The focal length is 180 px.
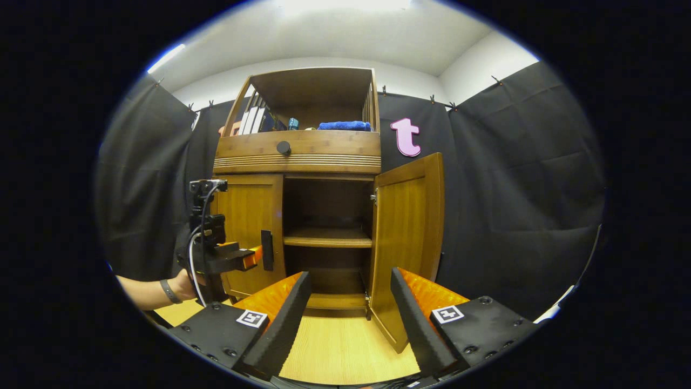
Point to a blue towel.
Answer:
[344, 125]

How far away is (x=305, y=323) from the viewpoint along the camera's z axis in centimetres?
45.9

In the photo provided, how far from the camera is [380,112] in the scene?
101.2 centimetres

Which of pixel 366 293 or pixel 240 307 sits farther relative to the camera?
pixel 366 293

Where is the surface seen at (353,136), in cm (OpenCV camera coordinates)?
(2.2, -21.5, 49.6)

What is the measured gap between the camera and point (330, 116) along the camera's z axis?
89.2 centimetres

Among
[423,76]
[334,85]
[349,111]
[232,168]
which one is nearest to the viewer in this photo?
[232,168]

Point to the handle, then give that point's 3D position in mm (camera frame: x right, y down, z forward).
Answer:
[267,249], at (-218, 160, 423)

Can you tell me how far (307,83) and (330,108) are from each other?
24.7cm

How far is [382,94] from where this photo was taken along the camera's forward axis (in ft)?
3.508

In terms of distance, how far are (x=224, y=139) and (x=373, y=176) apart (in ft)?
1.733

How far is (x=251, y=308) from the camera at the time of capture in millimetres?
73

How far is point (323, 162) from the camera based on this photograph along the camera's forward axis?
1.568ft

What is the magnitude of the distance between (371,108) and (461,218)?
2.830ft

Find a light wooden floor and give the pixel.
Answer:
[346, 346]

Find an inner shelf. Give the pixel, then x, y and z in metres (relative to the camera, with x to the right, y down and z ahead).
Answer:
[327,237], at (-0.062, 0.144, 0.544)

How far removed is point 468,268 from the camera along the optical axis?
29.67 inches

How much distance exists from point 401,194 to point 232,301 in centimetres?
75.1

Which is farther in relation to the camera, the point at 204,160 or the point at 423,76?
the point at 423,76

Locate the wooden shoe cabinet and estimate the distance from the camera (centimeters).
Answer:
(296, 156), 47.5 centimeters

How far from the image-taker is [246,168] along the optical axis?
1.496 feet

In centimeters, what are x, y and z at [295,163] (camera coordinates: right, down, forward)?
(-14.6, -11.3, 47.3)
